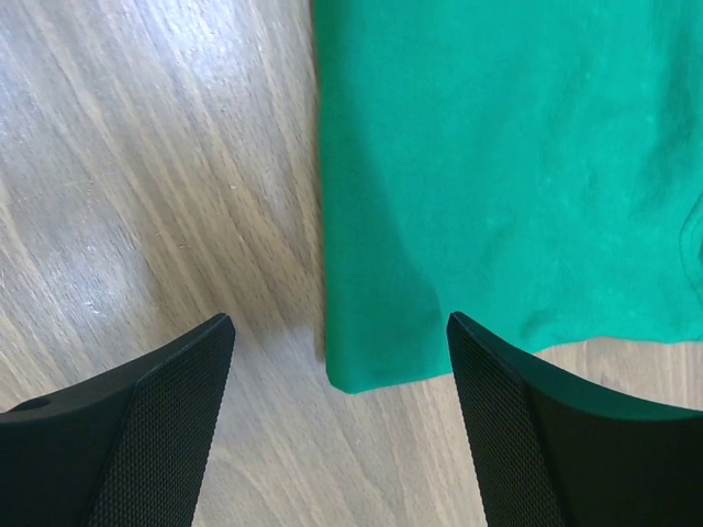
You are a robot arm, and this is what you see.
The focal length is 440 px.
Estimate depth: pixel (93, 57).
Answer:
13.0 cm from the camera.
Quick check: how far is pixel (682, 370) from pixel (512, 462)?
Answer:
I'd say 24.3 cm.
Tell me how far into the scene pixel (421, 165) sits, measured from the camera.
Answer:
Around 16.9 cm.
